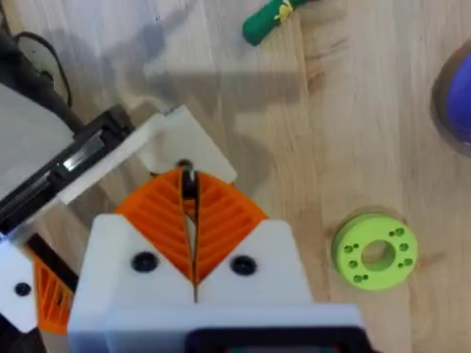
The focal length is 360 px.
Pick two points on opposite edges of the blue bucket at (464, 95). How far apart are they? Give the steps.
Actual size ≈ 11.5 cm
Endpoints: (464, 43), (464, 154)
Size in pixels = 154 − 43 = 111 px
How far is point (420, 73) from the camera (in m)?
0.37
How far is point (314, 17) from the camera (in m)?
0.36
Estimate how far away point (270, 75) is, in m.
0.37
